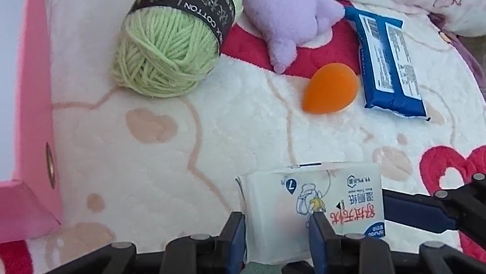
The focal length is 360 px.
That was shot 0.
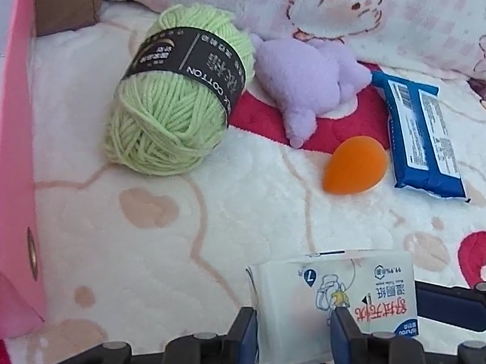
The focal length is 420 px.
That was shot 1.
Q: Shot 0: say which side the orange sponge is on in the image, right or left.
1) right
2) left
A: 1)
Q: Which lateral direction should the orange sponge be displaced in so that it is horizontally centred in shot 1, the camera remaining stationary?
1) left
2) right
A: 1)
